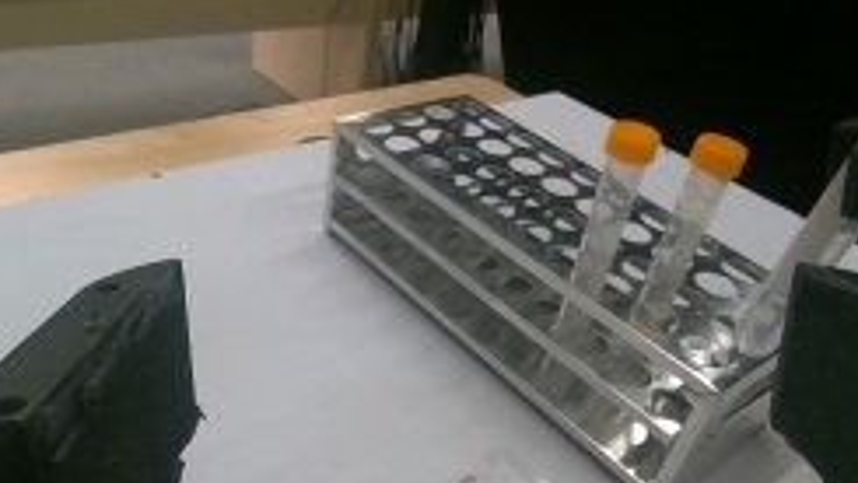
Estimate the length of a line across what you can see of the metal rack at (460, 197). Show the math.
Actual size ≈ 24.4 cm
Edge pixels: (390, 113), (749, 432)
Size in pixels = √((749 − 390)² + (432 − 113)²) = 480 px
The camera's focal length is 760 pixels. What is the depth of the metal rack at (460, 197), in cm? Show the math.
Depth = focal length × actual size ÷ size in pixels = 760 × 24.4 ÷ 480 = 38.6 cm
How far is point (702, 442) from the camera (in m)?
0.295
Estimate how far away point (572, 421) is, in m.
0.335
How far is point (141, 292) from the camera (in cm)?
8.6
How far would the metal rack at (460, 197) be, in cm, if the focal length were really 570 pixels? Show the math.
Depth = focal length × actual size ÷ size in pixels = 570 × 24.4 ÷ 480 = 29.0 cm
